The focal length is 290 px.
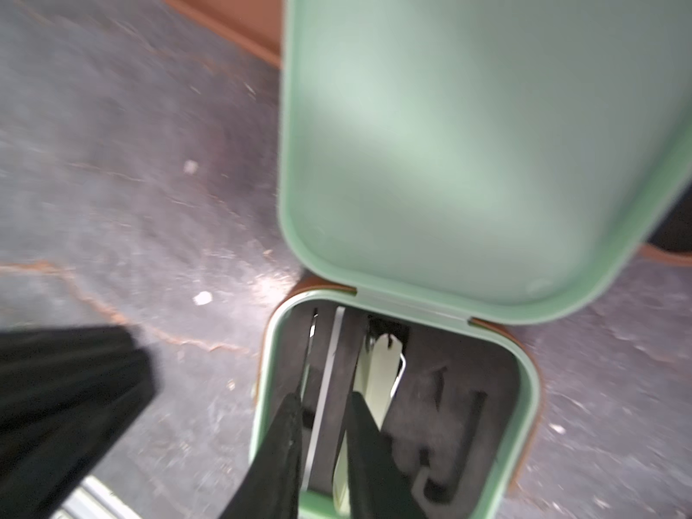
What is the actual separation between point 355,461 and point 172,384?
0.13m

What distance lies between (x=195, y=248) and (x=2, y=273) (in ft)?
0.40

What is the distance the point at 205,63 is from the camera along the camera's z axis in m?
0.12

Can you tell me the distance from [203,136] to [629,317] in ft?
0.63

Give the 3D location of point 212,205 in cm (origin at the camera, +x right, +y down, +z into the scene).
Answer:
(-6.4, -2.4, 13.3)

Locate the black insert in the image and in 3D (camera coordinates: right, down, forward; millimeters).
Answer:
(446, 382), at (44, 50, 133)

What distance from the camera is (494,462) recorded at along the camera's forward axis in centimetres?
14.0

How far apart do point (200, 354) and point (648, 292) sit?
20.0 centimetres

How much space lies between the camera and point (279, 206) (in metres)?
0.13

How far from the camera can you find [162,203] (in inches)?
5.30

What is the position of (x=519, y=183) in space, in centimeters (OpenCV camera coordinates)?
(6.5, -2.7, 11.5)

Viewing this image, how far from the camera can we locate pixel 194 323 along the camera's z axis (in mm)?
147

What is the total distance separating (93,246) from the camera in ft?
0.47

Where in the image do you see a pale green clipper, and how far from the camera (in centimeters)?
(379,373), 12.8 centimeters

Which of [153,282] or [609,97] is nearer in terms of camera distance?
[609,97]

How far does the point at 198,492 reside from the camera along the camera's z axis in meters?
0.17

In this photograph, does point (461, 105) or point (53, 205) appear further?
point (53, 205)

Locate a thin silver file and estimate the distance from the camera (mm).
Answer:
[332, 355], 137 mm

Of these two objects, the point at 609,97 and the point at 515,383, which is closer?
the point at 609,97

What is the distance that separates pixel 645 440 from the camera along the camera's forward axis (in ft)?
0.45
